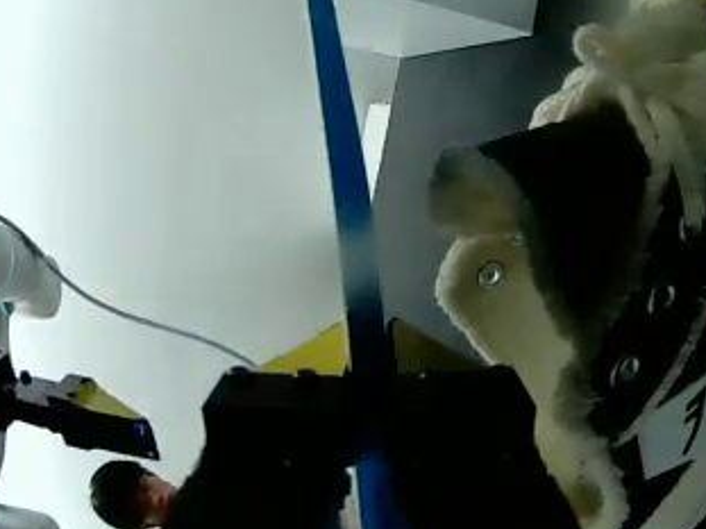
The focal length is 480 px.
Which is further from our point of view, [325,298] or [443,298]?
[325,298]

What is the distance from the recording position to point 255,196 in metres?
1.498

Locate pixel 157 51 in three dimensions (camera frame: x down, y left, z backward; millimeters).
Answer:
(-631, 620, -1289)

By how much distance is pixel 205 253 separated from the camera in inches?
60.06

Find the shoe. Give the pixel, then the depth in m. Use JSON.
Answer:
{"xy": [666, 230], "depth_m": 0.093}

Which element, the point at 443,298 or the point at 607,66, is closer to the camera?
the point at 607,66

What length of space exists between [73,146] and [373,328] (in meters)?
1.581

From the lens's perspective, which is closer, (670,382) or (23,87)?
(670,382)

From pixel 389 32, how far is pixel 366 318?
404 mm

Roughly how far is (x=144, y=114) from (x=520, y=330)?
57.92 inches

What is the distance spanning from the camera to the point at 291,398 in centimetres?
8.0

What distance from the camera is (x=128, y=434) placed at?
0.163 meters

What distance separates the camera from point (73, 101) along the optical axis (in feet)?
4.232

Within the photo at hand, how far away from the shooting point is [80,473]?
167.5 centimetres

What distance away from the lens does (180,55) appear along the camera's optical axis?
51.51 inches

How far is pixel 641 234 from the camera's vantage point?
0.304 feet

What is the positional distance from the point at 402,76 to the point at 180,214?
105.8 cm

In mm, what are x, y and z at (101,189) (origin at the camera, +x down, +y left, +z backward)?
(-206, 824, -1398)
